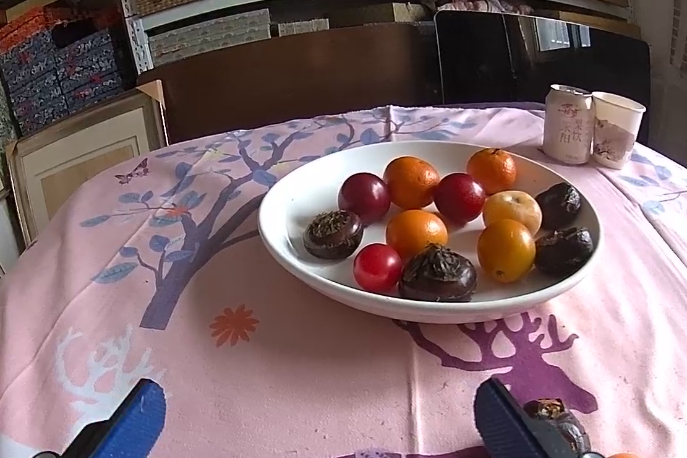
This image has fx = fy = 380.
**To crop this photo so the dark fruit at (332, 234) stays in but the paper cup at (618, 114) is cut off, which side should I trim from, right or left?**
right

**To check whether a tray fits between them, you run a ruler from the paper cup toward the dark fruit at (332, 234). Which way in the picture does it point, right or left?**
left

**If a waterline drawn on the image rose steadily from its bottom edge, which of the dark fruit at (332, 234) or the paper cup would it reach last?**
the paper cup

